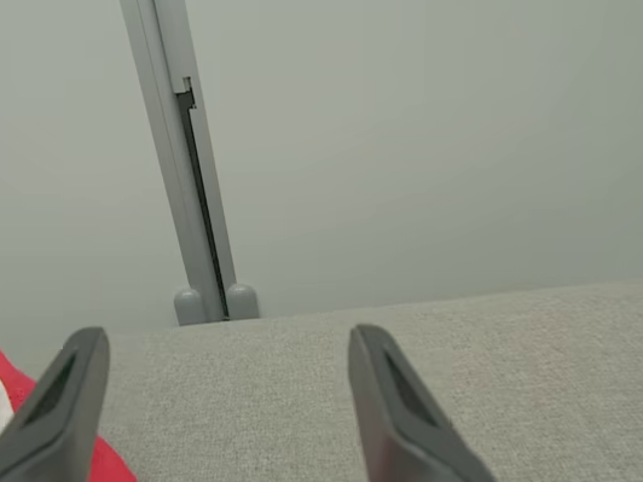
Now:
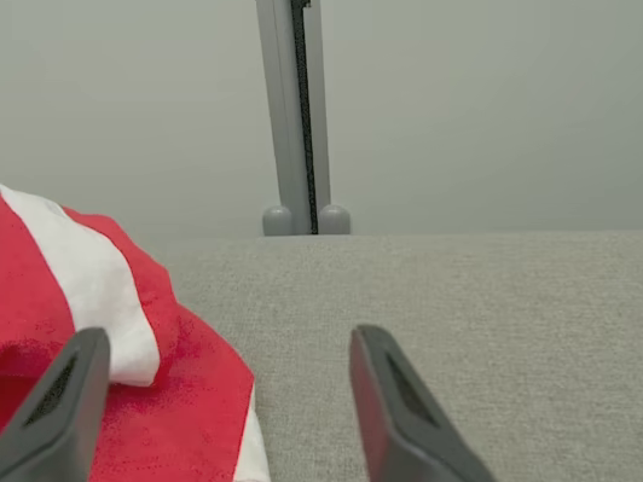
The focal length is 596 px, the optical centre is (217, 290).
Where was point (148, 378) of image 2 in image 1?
out of view
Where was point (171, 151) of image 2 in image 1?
[79, 245]
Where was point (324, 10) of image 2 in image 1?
[209, 109]
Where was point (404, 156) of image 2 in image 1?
[298, 234]
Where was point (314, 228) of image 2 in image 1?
[223, 308]
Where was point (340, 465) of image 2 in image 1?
out of view
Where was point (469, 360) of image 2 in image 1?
[337, 441]
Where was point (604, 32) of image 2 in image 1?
[456, 115]
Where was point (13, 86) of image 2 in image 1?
out of view
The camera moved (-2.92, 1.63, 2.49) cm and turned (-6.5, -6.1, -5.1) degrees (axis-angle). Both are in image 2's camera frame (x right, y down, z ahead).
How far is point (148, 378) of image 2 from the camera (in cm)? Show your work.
Match in image 1: out of view, so can't triangulate
Depth by eye ≈ 23.1 cm
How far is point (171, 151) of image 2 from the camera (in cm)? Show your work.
Match in image 1: (79, 245)
Lens distortion: small
Without the rotation = (79, 245) rotated by (6.5, 6.1, 5.1) degrees = (150, 168)
Shift in x = 150 − 171 = -21 px
Pixels from centre = 150 − 217 = -67 px
Depth = (focal length × move right − pixels from centre × move ahead) ÷ shift = (596 × (-2.92) − (-67) × 2.49) ÷ (-21) = (-1740.32 − (-166.83)) ÷ (-21) = -1573.49 ÷ (-21) = 74.9 cm
